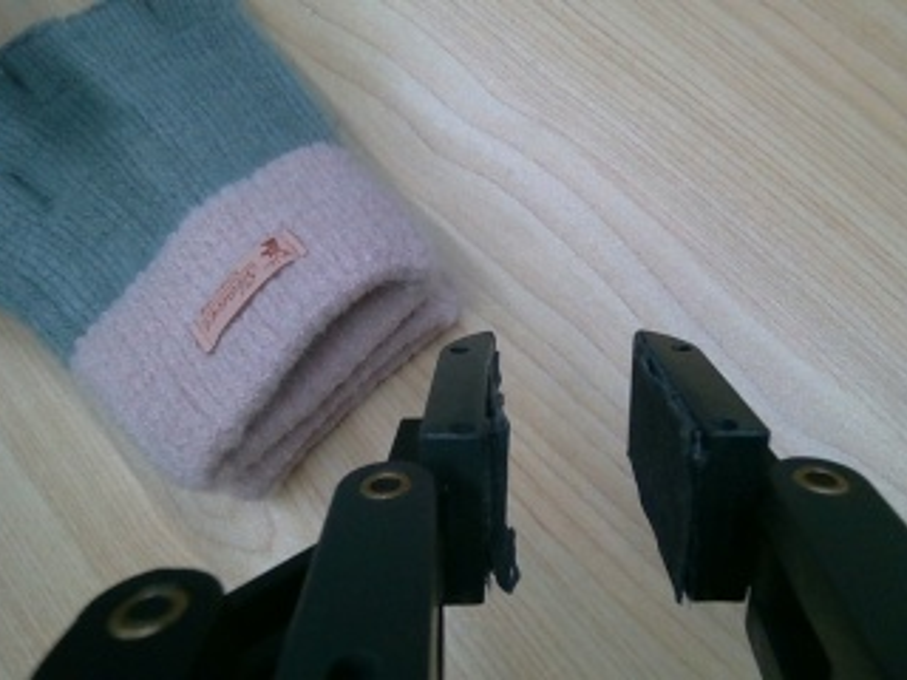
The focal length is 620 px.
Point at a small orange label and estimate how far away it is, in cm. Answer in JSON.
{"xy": [282, 247], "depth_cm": 14.1}
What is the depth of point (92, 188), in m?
0.166
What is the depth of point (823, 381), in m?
0.170
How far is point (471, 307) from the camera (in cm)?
17.7
